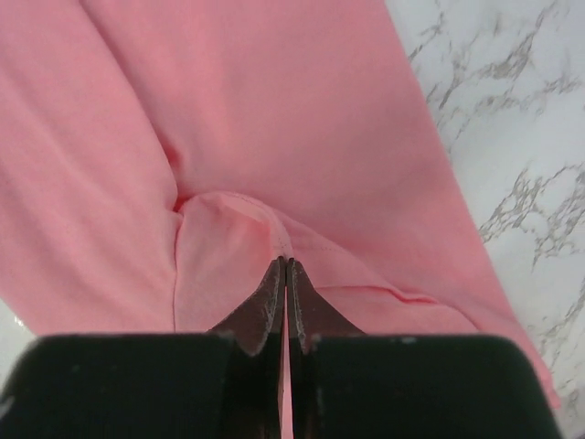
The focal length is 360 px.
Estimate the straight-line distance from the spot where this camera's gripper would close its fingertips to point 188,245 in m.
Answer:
0.042

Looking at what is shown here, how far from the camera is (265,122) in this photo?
0.161 m

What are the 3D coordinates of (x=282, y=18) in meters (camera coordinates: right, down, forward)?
(-0.003, -0.087, 0.154)

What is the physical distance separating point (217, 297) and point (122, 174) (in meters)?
0.066

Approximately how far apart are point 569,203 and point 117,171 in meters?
0.256

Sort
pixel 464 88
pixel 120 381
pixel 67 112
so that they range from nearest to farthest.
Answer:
pixel 120 381 → pixel 67 112 → pixel 464 88

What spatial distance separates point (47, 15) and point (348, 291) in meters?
0.175

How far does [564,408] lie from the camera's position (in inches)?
10.69

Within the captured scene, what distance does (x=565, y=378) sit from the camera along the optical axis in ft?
0.862

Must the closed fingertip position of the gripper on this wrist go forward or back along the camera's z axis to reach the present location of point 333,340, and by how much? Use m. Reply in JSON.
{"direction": "back", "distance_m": 0.115}

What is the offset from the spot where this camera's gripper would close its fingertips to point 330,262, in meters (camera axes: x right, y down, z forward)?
(0.021, 0.000, 0.028)

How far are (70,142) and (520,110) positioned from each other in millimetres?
223

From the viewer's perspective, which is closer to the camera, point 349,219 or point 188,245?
point 188,245

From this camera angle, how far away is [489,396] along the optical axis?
3.0cm

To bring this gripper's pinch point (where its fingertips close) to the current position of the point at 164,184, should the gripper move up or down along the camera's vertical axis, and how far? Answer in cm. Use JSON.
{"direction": "up", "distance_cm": 3.5}

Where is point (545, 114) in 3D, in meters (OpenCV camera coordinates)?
(0.144, -0.060, 0.200)

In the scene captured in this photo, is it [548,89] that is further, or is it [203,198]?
[548,89]

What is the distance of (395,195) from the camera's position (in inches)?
7.29

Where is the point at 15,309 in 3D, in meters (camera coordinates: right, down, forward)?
(-0.117, 0.038, 0.149)

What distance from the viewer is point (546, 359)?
25.2 centimetres

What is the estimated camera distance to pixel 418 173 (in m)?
0.186

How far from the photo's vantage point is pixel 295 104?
0.534 feet

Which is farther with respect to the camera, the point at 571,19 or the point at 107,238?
the point at 571,19

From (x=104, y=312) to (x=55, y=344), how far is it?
0.137 metres

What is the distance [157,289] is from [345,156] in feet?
0.345

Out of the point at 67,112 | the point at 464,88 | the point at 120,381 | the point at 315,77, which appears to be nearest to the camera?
the point at 120,381

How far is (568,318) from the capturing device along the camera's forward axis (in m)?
0.247
